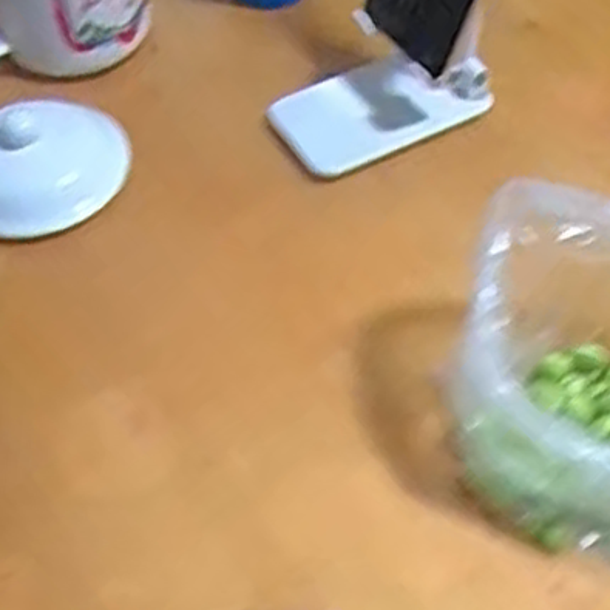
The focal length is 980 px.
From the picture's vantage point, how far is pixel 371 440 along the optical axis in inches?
16.42

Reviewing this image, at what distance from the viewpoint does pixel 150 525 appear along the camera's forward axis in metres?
0.389

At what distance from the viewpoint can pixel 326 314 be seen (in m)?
0.464

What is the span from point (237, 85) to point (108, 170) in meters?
0.101

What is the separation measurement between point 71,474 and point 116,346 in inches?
2.84

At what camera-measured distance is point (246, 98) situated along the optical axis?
0.562 meters

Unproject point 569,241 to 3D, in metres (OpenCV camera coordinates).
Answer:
(0.100, -0.023, 0.378)

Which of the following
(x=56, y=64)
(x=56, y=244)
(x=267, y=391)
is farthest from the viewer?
(x=56, y=64)

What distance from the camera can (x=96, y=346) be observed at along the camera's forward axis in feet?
1.488

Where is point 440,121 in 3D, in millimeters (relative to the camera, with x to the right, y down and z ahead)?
(73, -98, 540)

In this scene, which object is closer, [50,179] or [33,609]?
[33,609]

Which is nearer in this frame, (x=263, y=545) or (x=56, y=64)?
(x=263, y=545)

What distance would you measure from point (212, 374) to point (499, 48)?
26.3 centimetres

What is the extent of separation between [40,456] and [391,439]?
150 mm

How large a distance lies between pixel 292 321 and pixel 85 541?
143mm

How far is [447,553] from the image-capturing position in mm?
381

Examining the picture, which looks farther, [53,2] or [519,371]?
[53,2]

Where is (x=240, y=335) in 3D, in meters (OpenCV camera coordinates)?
(-0.030, 0.015, 0.457)

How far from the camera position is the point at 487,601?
1.203 ft

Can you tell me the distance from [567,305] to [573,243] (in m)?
0.027

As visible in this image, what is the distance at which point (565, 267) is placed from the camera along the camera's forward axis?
382 mm

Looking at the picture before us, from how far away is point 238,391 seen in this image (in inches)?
17.24

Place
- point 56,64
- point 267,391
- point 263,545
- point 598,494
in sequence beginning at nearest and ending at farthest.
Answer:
point 598,494 < point 263,545 < point 267,391 < point 56,64
